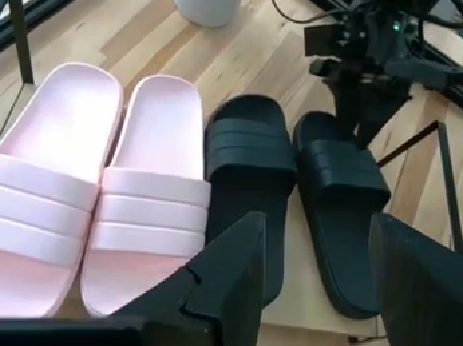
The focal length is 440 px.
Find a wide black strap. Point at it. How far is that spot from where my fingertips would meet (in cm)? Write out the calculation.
Where the fingertips would meet: pixel (326, 235), depth ≈ 11.0 cm
Wide black strap: pixel (246, 143), depth ≈ 43.9 cm
Ahead = object depth - fingertip depth = 43.9 - 11.0 = 32.9 cm
Right of the fingertips ≈ -5.0 cm
Down from the fingertips ≈ -3.6 cm
Total distance = √(ahead² + right² + down²) = √(32.9² + (-5.0)² + (-3.6)²) = 33.5 cm
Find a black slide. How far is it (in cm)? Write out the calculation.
Location: (344, 191)
Edge pixels: (325, 114), (375, 315)
Size in the image = √((375 - 325)² + (315 - 114)²) = 207 px
Physical size ≈ 23.9 cm
Distance = focal length · physical size / size in the image = 440 · 23.9 / 207 = 50.8 cm
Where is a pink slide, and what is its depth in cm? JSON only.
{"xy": [18, 225], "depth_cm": 32.7}
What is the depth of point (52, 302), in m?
0.335
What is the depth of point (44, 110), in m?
0.401
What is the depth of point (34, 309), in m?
0.330
